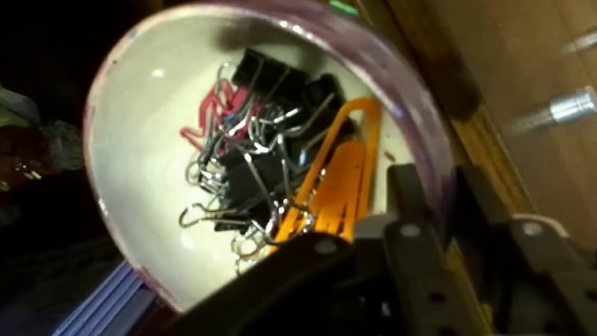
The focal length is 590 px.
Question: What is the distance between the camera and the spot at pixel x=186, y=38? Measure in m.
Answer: Roughly 0.171 m.

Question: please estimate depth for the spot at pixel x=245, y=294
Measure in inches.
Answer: Somewhere near 4.2 in.

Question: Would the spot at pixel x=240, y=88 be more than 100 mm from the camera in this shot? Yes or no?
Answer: yes

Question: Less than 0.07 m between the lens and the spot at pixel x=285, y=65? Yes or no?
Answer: no

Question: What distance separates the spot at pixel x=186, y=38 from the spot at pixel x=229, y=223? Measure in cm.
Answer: About 6.2 cm.

